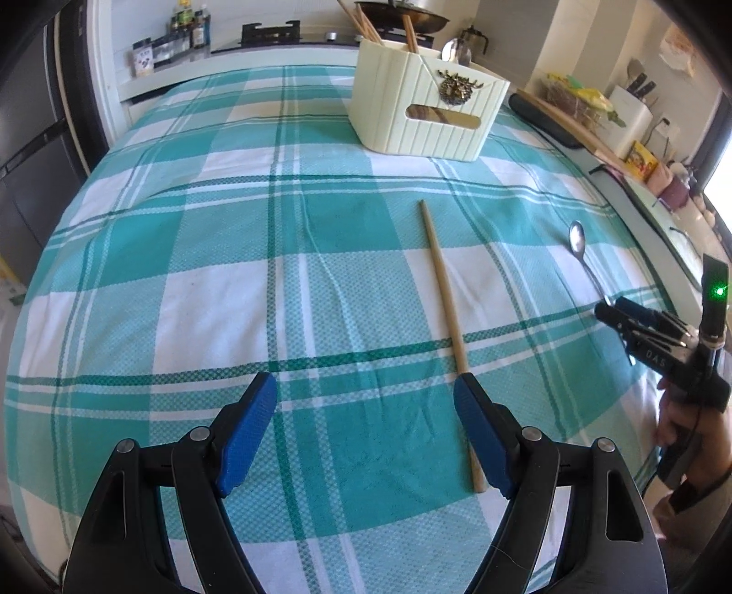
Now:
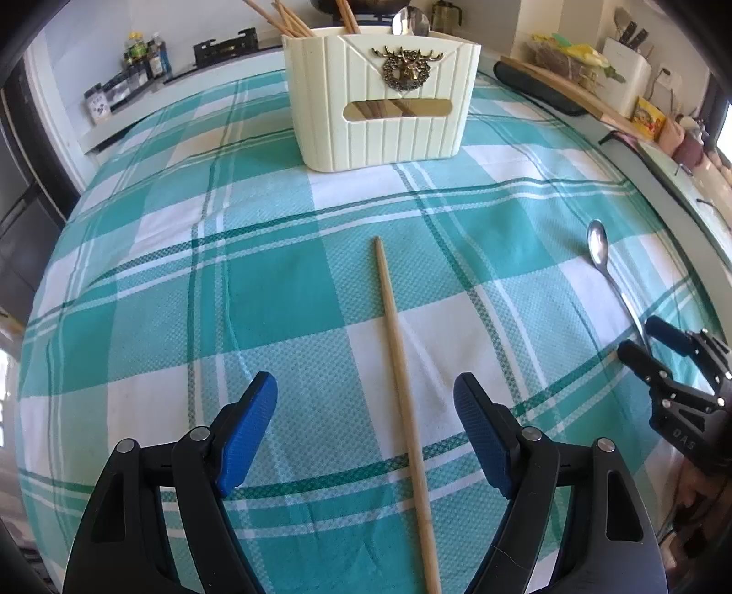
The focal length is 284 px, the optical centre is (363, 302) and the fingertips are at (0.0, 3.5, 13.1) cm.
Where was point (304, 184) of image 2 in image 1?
[362, 156]
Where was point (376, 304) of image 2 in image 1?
[423, 240]
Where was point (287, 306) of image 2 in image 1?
[358, 230]
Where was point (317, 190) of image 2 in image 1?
[374, 162]
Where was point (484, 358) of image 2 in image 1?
[498, 286]
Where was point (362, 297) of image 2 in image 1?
[414, 234]
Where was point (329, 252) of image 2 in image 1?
[388, 203]
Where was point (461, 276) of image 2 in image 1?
[479, 235]
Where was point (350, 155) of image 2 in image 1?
[400, 143]
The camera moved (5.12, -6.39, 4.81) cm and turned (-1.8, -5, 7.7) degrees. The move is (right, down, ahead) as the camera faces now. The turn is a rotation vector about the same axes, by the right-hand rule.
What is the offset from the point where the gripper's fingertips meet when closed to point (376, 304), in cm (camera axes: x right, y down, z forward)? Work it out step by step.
In image 1: (423, 240)
Lens distortion: small
Without the rotation = (423, 240) rotated by (1.8, 5, -7.7) degrees = (440, 220)
Shift in y = 220 - 304 = -84 px
Pixels from centre = 220 - 302 = -82 px
Depth = (focal length · move down - pixels from centre · move ahead) / shift = (284 · (-6.39) - (-82) · 4.81) / (-84) = (-1814.76 - (-394.42)) / (-84) = -1420.34 / (-84) = 16.9 cm
Right of the camera = (x - centre x) · depth / focal length = (376 - 363) · 16.9 / 284 = 0.8 cm
Down from the camera = (y - centre y) · depth / focal length = (304 - 302) · 16.9 / 284 = 0.1 cm
Offset = (right, down, depth) - fingertips = (0.8, 0.1, 16.9) - (0.0, 3.5, 13.1) = (0.8, -3.4, 3.8) cm
If I closed now, would that point be between the fingertips? no
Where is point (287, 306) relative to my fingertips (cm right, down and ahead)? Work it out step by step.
In image 1: (358, 230)
Lens distortion: small
Without the rotation = (358, 230) rotated by (1.8, 5, -7.7) degrees = (372, 220)
Shift in y = 220 - 306 = -86 px
Pixels from centre = 220 - 302 = -82 px
Depth = (focal length · move down - pixels from centre · move ahead) / shift = (284 · (-6.39) - (-82) · 4.81) / (-86) = (-1814.76 - (-394.42)) / (-86) = -1420.34 / (-86) = 16.5 cm
Right of the camera ≈ -4.6 cm
Down from the camera ≈ 0.3 cm
Offset = (right, down, depth) - fingertips = (-4.6, 0.3, 16.5) - (0.0, 3.5, 13.1) = (-4.6, -3.2, 3.4) cm
If I closed now, would that point be between the fingertips? no
